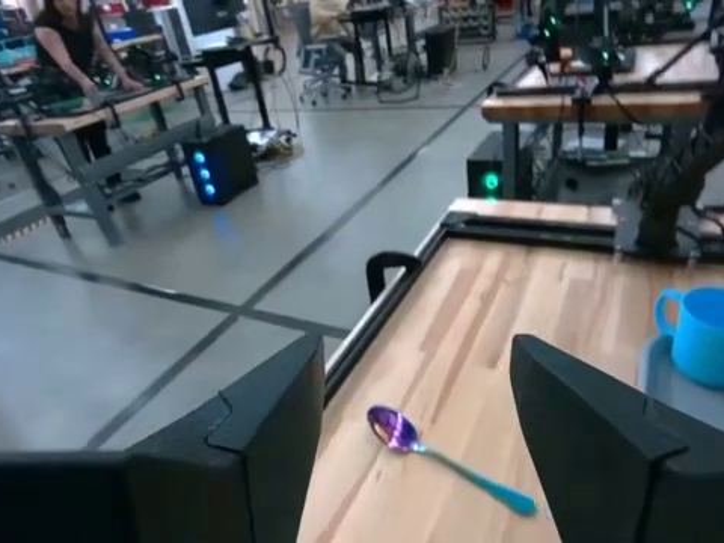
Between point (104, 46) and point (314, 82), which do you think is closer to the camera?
point (104, 46)

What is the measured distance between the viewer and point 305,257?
9.104 feet

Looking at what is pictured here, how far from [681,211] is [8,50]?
12.812 ft

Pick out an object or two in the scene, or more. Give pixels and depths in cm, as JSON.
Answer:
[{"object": "spoon", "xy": [500, 492], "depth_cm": 48.5}]

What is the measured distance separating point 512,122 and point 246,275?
1.590m

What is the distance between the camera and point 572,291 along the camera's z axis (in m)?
0.752

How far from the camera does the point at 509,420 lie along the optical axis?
1.847 ft

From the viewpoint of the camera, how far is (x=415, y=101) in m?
5.444

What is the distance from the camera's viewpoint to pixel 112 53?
3.190 meters

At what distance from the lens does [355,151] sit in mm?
4226

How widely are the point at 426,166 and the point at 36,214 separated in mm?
2976

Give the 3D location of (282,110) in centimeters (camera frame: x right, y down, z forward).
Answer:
(-87.5, -178.4, 547.1)

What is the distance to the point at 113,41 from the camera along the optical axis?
12.727 feet

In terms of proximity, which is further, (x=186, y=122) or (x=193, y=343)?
(x=186, y=122)

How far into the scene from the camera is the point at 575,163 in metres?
2.738

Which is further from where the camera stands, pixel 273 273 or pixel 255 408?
pixel 273 273

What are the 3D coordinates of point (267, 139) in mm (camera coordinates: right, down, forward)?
(-824, -1159, 4331)

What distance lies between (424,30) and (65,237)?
14.631ft
